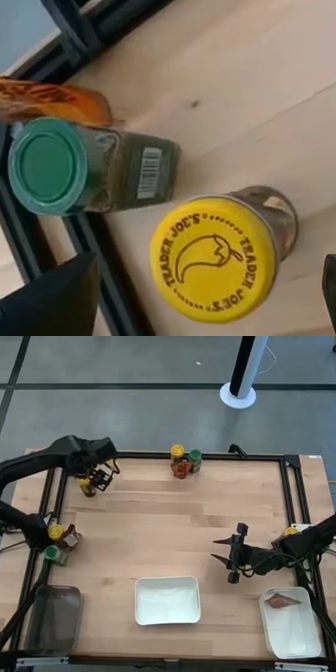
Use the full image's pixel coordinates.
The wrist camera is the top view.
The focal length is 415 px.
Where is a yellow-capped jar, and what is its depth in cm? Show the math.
Pixel: (216, 259)
Opposite edges: (213, 195), (240, 317)
Span in pixels = √((240 - 213)² + (317 - 195)²) = 125 px
Actual span ≈ 4.7 cm
Depth = focal length × actual span / span in pixels = 415 × 4.7 / 125 = 15.6 cm
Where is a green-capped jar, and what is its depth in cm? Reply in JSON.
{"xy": [52, 168], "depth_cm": 18.2}
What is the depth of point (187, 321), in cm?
28.0
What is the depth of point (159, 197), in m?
0.257
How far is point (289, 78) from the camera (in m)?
0.242
